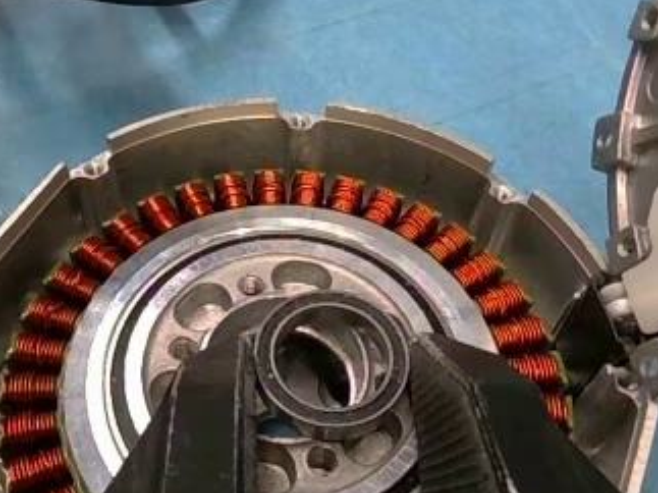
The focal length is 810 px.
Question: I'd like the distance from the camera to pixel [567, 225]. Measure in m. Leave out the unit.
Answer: 0.125

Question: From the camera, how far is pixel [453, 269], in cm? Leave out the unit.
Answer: 12.7

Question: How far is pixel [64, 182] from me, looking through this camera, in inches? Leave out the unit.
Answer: 4.8

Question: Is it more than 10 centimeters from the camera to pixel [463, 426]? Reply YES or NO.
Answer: NO

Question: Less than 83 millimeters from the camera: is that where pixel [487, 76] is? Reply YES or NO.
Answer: NO

